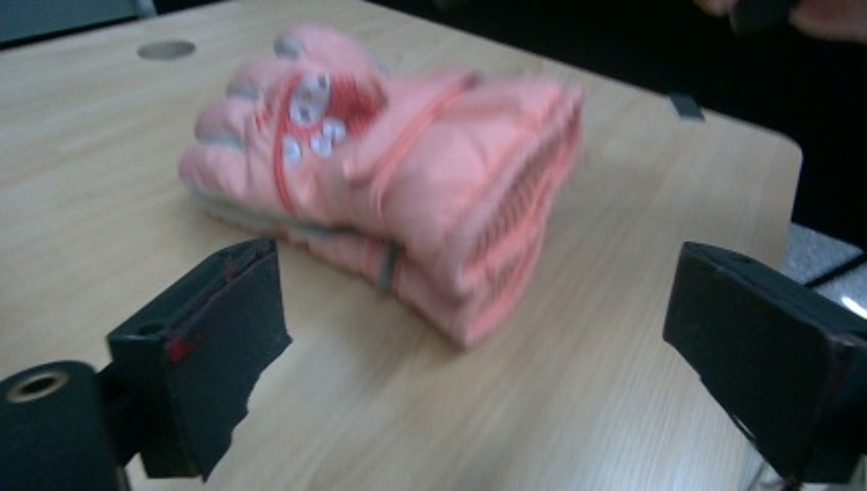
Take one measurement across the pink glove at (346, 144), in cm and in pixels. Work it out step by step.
Physical span: about 16.2 cm
Endpoints: (229, 95), (542, 226)
Span in pixels = sqrt((542 - 229)^2 + (226 - 95)^2) = 339 px
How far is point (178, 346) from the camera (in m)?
0.06
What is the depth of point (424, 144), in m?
0.17
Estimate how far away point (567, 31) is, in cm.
50.9
